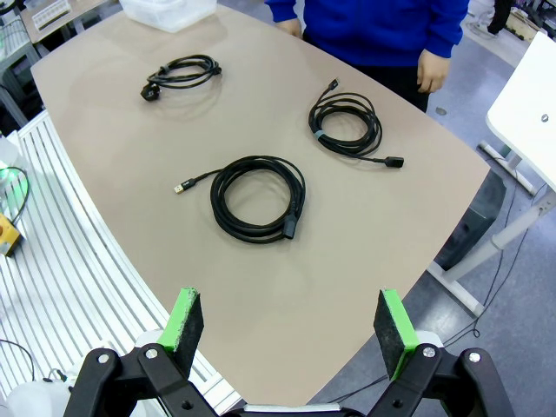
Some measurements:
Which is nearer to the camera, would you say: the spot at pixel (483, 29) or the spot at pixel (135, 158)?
It's the spot at pixel (135, 158).
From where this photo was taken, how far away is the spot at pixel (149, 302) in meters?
It's roughly 0.555 m from the lens.
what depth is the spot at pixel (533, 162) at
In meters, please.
Approximately 0.545 m.
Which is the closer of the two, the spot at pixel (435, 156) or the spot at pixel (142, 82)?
The spot at pixel (435, 156) is nearer the lens.
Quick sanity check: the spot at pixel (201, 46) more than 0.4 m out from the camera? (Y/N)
Y
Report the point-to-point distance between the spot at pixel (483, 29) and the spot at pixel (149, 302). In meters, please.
approx 3.938 m
